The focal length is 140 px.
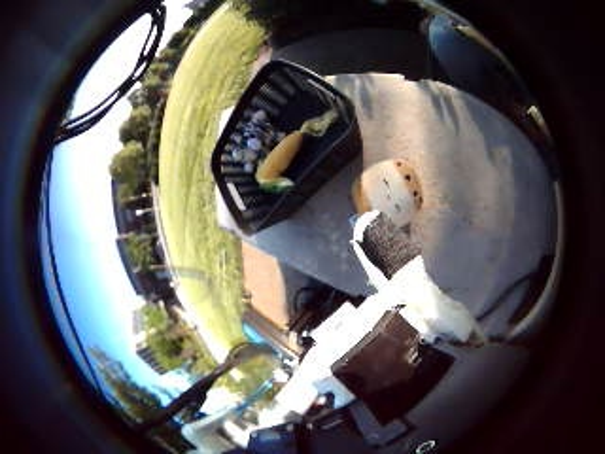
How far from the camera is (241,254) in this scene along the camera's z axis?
1.762 meters

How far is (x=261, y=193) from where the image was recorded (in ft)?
1.527

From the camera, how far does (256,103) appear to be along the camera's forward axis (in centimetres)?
30.2

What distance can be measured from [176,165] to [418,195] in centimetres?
484.8

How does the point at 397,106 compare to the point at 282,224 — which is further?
the point at 282,224

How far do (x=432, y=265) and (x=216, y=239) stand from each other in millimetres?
2485

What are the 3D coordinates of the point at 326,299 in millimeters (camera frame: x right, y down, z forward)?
(88, 286, 502)

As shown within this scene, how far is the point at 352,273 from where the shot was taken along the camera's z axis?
1.234 ft

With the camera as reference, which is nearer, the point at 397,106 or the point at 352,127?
the point at 352,127

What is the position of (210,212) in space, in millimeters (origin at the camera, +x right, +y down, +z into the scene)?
(-1438, -175, 2021)

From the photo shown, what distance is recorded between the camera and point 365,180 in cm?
22.8

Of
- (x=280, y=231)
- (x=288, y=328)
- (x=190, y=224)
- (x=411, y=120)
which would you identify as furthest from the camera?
(x=190, y=224)

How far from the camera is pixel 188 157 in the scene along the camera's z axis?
7.670 feet

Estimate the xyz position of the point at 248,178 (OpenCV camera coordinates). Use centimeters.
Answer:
(-18.5, -15.5, 46.3)

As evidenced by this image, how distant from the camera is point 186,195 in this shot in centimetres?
276.7

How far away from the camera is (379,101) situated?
23.5 centimetres

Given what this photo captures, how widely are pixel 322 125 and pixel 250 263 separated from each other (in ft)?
5.575

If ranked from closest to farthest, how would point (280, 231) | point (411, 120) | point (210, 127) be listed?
point (411, 120), point (280, 231), point (210, 127)

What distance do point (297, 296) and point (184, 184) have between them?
12.023 ft

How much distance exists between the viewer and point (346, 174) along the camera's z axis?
0.322 meters

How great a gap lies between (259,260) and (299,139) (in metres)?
1.445

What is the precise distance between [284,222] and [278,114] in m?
0.345

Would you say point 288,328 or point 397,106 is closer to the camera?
point 397,106
